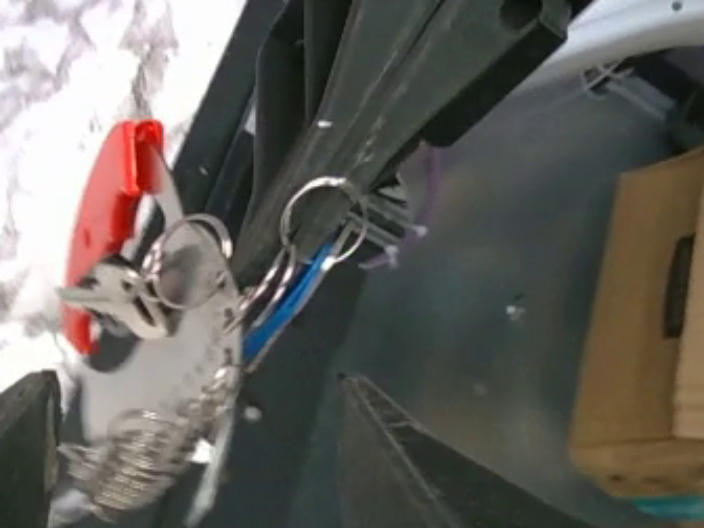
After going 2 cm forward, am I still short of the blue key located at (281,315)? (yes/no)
Yes.
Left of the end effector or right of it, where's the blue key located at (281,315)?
Right.
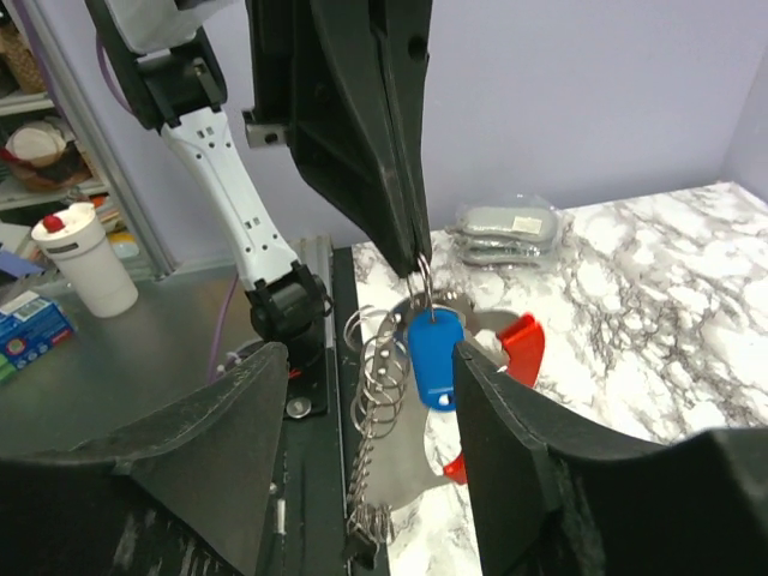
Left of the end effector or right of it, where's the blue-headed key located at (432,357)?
Right.
